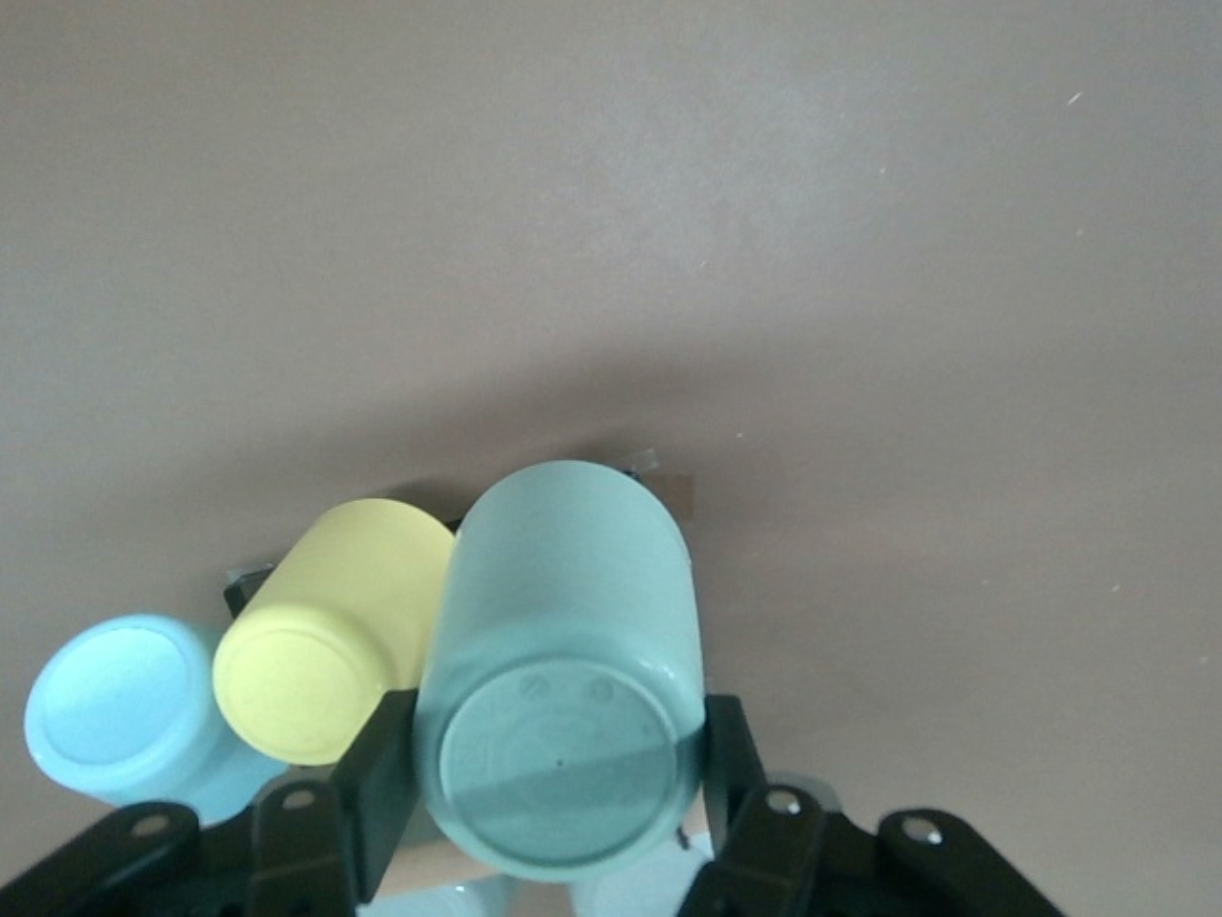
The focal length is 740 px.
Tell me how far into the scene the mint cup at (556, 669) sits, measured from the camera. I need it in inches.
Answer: It's roughly 5.1 in from the lens.
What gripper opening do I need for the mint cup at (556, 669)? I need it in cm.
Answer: I'd say 5.3 cm.
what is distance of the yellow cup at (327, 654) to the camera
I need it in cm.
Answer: Looks like 22.3 cm.
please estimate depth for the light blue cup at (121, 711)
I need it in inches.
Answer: The light blue cup at (121, 711) sits about 9.5 in away.
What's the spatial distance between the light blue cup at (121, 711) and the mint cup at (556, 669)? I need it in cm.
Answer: Close to 19.4 cm.
